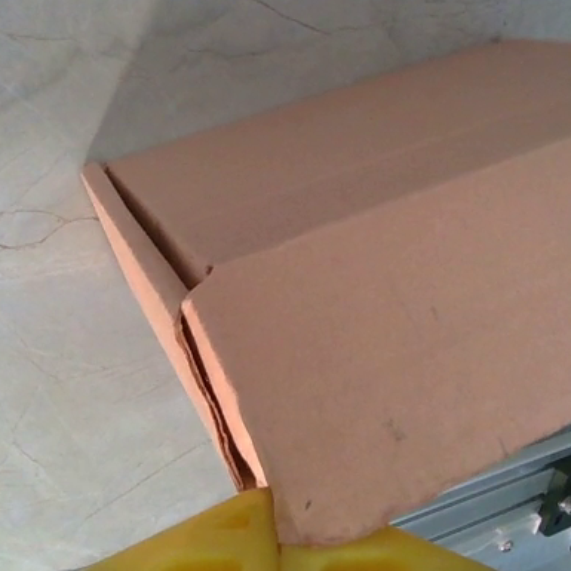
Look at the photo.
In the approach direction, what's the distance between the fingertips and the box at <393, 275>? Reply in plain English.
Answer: The gripper's remaining advance to be level with the box at <393, 275> is 2.9cm.
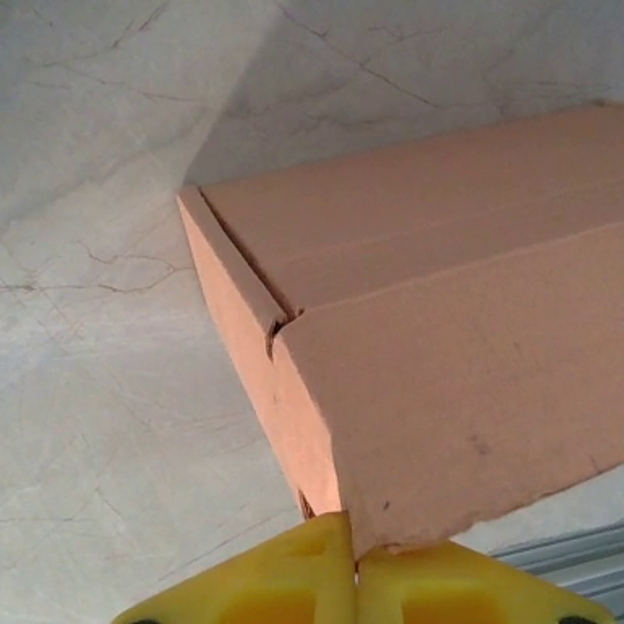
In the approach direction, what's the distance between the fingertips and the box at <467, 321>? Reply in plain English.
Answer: The gripper's remaining advance to be level with the box at <467, 321> is 2.2cm.
